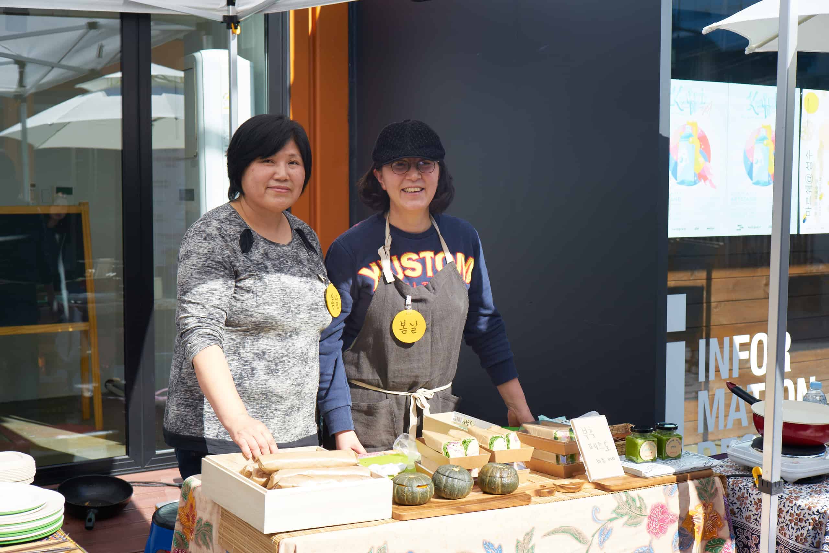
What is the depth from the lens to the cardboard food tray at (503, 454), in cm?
157.3
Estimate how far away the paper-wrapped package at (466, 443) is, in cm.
152.2
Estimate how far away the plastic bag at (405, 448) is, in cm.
173.5
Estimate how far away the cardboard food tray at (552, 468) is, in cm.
162.7
